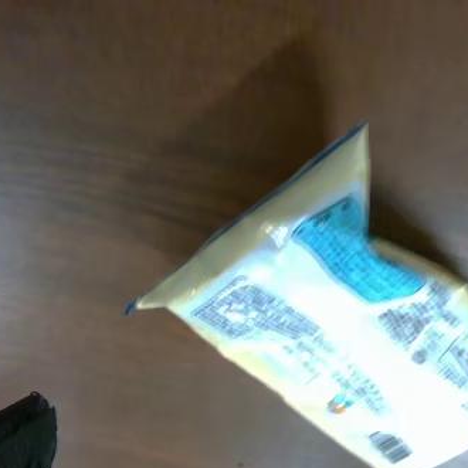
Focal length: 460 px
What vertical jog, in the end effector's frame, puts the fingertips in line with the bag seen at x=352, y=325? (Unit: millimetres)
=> Go 52 mm down.
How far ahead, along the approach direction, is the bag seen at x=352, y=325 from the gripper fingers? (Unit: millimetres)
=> 116 mm from the fingertips.
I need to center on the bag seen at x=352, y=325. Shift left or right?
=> Easy: right.
